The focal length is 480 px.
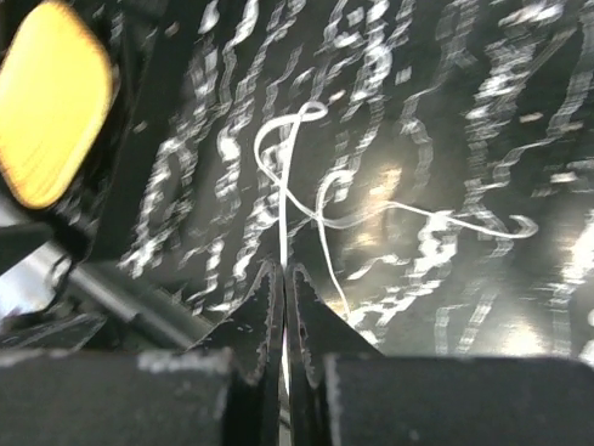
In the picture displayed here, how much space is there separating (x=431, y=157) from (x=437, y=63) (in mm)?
73

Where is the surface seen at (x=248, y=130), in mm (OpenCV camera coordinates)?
(-47, -89, 457)

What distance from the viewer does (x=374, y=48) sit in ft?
1.296

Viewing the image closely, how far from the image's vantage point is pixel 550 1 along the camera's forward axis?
334mm

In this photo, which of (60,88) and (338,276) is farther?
(60,88)

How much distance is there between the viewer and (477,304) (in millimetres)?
366

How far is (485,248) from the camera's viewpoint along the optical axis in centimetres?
36.2

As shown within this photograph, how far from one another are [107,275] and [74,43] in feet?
0.856

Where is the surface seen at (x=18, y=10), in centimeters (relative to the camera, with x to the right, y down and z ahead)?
(-33.9, -25.9, 56.2)

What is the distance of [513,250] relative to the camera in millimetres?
353

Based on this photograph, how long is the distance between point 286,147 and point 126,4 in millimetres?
179

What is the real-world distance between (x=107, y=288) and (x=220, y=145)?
230mm

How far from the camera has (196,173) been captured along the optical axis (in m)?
0.489

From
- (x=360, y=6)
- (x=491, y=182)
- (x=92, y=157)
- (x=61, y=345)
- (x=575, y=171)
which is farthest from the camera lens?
(x=92, y=157)

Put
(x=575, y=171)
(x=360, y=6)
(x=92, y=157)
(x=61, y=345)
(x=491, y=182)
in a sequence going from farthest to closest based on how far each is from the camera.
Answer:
1. (x=92, y=157)
2. (x=360, y=6)
3. (x=491, y=182)
4. (x=575, y=171)
5. (x=61, y=345)

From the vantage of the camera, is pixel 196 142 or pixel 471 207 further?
pixel 196 142

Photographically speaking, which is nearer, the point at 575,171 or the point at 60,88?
the point at 575,171

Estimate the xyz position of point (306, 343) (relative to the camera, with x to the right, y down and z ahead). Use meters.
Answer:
(0.002, 0.021, 0.085)

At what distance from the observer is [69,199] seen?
57.4 centimetres

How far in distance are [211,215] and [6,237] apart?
0.201 metres

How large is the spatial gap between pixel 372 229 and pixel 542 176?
0.440 feet

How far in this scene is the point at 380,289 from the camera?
0.402 metres

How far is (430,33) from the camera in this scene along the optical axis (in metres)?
0.373
